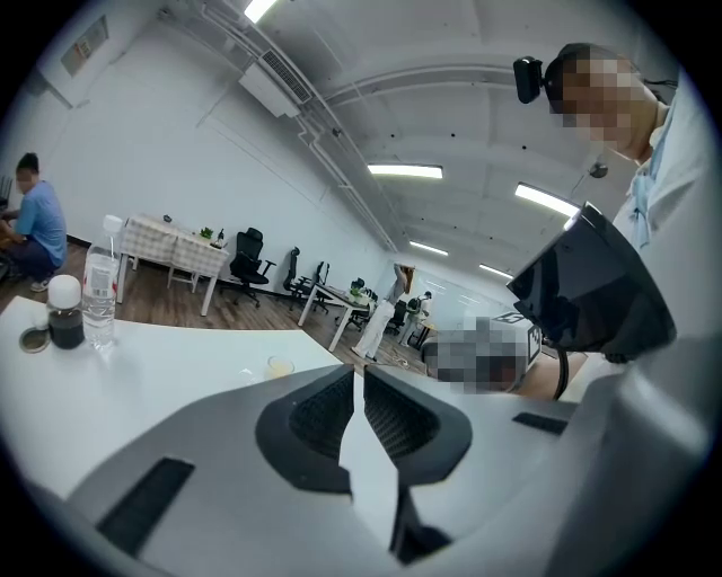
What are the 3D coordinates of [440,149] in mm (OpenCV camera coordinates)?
(1356, -2365, 2306)

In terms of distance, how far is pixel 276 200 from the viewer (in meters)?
2.736

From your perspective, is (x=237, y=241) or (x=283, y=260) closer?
(x=237, y=241)

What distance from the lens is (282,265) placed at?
333.8 cm

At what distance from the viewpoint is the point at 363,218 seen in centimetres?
493.2

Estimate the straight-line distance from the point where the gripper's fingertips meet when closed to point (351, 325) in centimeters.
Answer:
413.1

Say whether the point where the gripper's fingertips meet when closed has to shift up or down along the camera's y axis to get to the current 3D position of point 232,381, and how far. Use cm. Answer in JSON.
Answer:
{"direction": "down", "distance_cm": 15.3}

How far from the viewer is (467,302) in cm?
485.9

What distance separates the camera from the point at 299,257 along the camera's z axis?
3618 mm

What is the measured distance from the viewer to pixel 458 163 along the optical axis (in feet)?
7.906

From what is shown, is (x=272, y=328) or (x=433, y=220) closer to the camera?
(x=272, y=328)

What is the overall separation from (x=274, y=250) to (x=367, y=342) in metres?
2.420

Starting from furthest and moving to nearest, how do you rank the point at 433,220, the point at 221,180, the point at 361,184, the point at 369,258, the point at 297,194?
the point at 369,258
the point at 433,220
the point at 361,184
the point at 297,194
the point at 221,180

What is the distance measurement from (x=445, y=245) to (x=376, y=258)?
2522 mm

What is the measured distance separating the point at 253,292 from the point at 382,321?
239.2cm

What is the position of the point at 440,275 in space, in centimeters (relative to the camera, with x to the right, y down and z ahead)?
(260.7, -37.2, 532.4)

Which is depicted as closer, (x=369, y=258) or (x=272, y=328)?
(x=272, y=328)

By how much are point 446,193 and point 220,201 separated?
4.329 meters

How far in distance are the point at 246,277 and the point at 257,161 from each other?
6.294 feet

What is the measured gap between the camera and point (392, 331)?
5.171m

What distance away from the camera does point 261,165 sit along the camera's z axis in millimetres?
2234

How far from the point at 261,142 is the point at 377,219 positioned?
3575mm

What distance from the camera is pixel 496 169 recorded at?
6.726 ft

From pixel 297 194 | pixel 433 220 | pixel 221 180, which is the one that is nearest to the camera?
pixel 221 180

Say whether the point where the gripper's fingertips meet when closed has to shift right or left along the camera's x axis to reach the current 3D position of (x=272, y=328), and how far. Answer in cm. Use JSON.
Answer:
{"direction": "left", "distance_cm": 118.7}

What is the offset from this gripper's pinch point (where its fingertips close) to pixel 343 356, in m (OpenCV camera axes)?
(-0.264, 0.956, 2.237)

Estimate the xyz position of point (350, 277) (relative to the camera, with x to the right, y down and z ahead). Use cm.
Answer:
(-35.4, -28.9, 543.1)
